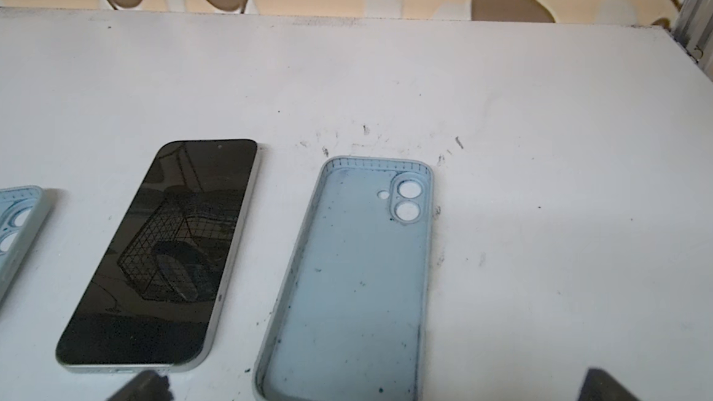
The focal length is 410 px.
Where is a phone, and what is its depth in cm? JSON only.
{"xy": [148, 309], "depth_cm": 20.6}
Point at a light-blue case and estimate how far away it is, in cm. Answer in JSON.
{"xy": [337, 370], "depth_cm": 18.7}
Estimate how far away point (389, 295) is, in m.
0.21
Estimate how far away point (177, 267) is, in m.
0.22
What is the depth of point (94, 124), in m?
0.33
